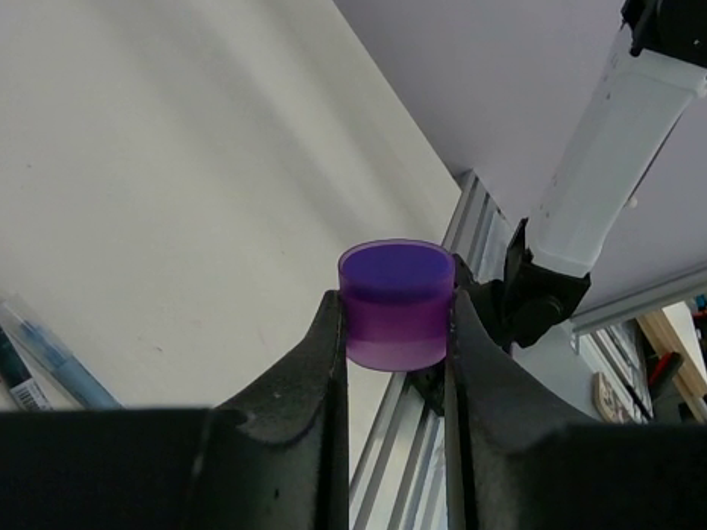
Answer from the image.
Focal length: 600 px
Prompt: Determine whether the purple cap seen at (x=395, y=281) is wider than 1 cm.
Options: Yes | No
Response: Yes

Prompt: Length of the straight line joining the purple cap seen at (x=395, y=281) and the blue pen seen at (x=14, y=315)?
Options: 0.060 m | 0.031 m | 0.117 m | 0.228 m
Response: 0.228 m

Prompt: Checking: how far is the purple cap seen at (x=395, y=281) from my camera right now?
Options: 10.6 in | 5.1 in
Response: 5.1 in

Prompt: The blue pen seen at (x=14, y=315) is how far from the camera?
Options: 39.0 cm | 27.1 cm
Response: 27.1 cm

